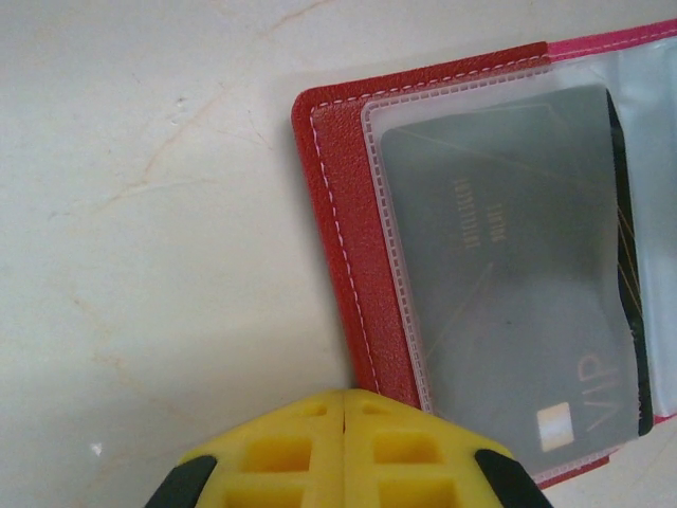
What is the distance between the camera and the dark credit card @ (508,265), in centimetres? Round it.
It's roughly 9 cm from the lens.
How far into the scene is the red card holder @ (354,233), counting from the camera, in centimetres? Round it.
8 cm.
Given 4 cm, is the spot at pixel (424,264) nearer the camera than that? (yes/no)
no
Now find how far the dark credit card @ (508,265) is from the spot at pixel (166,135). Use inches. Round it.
I get 3 in.
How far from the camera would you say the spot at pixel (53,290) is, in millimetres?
It's roughly 75 mm from the lens.
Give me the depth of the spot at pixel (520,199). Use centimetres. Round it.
9 cm or so.
